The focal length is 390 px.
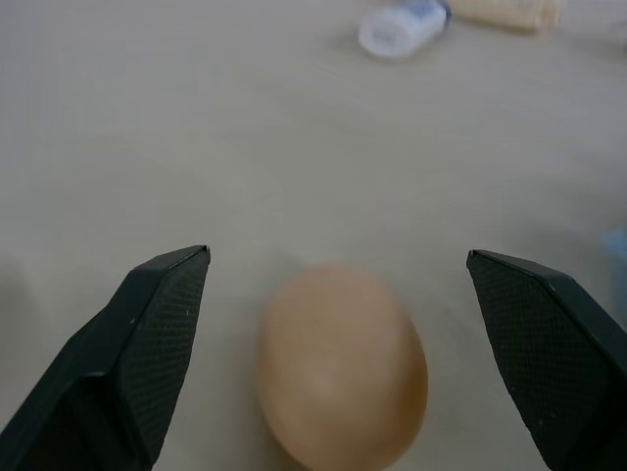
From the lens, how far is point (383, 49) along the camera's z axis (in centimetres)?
32.2

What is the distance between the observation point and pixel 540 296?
0.072 metres

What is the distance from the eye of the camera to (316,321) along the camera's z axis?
0.336ft

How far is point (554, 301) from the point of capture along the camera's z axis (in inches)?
2.69

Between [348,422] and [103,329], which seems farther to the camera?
[348,422]

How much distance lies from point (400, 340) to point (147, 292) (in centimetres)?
6.4

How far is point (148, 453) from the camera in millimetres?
65

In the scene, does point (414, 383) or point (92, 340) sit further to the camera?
point (414, 383)

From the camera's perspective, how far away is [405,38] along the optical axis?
31.3 cm

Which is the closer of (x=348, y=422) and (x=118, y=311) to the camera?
(x=118, y=311)

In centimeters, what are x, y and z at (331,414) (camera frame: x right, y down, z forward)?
(0.4, 4.1, 8.9)

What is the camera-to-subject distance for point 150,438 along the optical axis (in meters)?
0.065

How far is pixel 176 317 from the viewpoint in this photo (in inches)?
3.07

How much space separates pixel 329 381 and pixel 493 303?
0.141 feet

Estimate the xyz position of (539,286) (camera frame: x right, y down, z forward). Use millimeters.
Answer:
(43, 9, 73)

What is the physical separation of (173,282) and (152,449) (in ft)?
0.099

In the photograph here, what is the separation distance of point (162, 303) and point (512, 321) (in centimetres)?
7.1

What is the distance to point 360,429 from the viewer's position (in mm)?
88

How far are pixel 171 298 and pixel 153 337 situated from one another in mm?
10

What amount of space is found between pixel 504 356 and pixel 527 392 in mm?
10

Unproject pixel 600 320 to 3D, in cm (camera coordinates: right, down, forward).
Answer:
(4.8, 1.4, 6.4)
